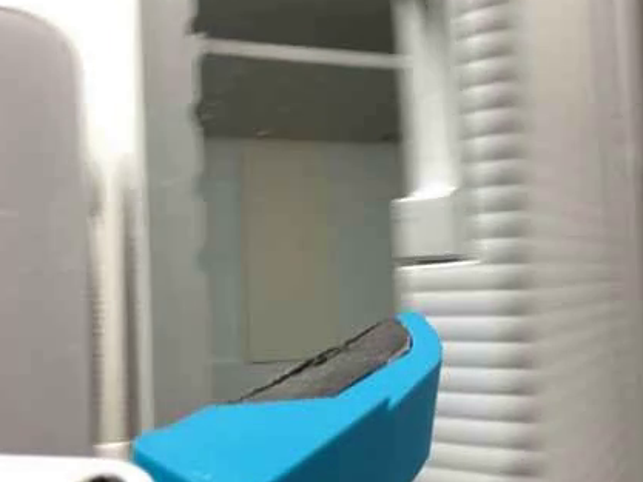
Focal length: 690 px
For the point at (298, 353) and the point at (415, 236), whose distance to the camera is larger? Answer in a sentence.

When the point at (298, 353) and the point at (415, 236) are compared by camera distance, the farther is the point at (298, 353).

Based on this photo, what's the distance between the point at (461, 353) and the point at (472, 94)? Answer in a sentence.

A string stretched from the point at (461, 353) to the point at (472, 94) would measure 7.5cm.

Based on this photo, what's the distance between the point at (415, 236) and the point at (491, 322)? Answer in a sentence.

Taking depth into account, the point at (415, 236) and the point at (491, 322) are 3.4cm apart.

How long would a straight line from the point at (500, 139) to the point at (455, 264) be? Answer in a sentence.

Taking depth into account, the point at (500, 139) and the point at (455, 264) are 3.8cm apart.

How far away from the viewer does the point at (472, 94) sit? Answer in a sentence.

From the viewpoint of this photo, the point at (472, 94) is 20.3cm away.

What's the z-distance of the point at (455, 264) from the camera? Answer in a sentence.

The point at (455, 264) has a depth from the camera of 20.4cm.

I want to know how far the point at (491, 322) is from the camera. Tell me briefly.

The camera is separated from the point at (491, 322) by 19.9cm.

